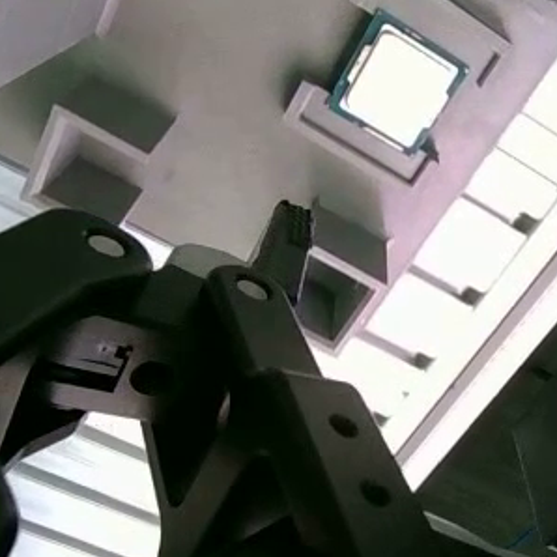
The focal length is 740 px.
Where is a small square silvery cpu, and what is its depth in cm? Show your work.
Location: (399, 85)
Endpoints: (351, 57), (442, 110)
Apparent size = sqrt((442 - 351)^2 + (110 - 57)^2) = 105 px
True size ≈ 3.6 cm
Depth = focal length * true size / apparent size = 740 * 3.6 / 105 = 25.4 cm
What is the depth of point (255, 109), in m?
0.274
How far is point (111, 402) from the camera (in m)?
0.103
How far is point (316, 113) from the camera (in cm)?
26.6
